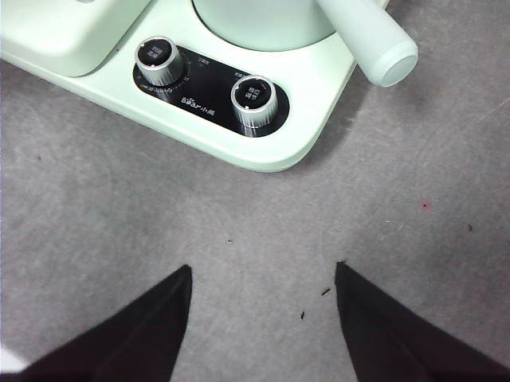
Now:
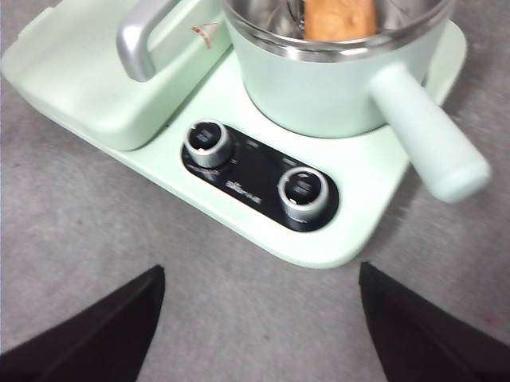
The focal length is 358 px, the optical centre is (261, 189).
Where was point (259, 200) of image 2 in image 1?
[213, 113]
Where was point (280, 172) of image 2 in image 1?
[232, 83]
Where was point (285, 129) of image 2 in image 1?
[234, 45]
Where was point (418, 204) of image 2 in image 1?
[363, 113]
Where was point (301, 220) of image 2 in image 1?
[254, 126]
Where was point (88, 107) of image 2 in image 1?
[33, 31]
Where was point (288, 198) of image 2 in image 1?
[240, 104]
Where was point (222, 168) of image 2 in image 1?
[176, 85]
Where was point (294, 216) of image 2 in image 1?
[247, 123]
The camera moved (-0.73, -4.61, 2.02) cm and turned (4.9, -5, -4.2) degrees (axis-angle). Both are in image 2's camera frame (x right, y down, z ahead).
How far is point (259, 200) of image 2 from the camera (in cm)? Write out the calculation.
Same point in image 1: (213, 113)
Lens distortion: small
Without the rotation = (213, 113) rotated by (-4.9, 5, 4.2) degrees = (249, 143)
Parallax in y = 143 - 200 = -57 px
Pixels from centre = 143 - 189 = -46 px
Depth = (focal length · move down - pixels from centre · move ahead) / parallax = (358 · (-4.61) - (-46) · 2.02) / (-57) = (-1650.38 - (-92.92)) / (-57) = -1557.46 / (-57) = 27.3 cm
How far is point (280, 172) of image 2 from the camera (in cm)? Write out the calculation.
Same point in image 1: (232, 83)
Lens distortion: small
Without the rotation = (232, 83) rotated by (-4.9, 5, 4.2) degrees = (270, 115)
Parallax in y = 115 - 172 = -57 px
Pixels from centre = 115 - 189 = -74 px
Depth = (focal length · move down - pixels from centre · move ahead) / parallax = (358 · (-4.61) - (-74) · 2.02) / (-57) = (-1650.38 - (-149.48)) / (-57) = -1500.9 / (-57) = 26.3 cm
